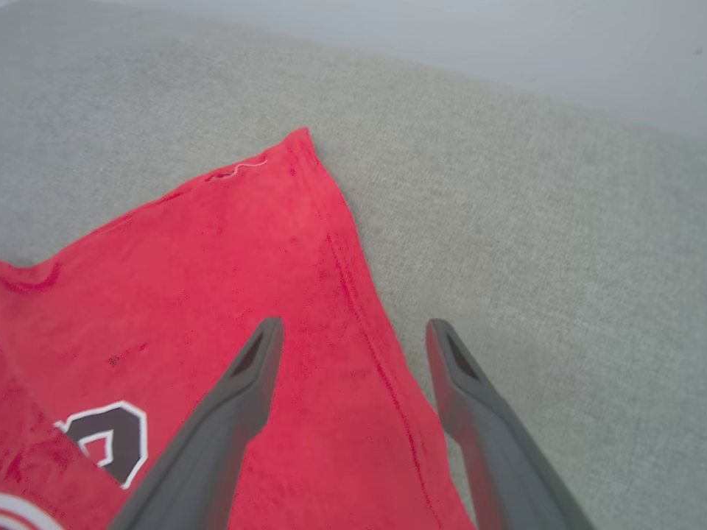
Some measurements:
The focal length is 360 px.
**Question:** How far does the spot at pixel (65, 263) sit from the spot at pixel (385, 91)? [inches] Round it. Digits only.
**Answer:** 10

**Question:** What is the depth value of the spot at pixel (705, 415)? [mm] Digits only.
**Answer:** 174

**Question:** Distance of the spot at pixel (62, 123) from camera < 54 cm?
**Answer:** Yes.

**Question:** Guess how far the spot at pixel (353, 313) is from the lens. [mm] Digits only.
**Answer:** 203

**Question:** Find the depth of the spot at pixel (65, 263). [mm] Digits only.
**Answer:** 241

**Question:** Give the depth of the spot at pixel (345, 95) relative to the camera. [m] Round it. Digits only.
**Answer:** 0.30

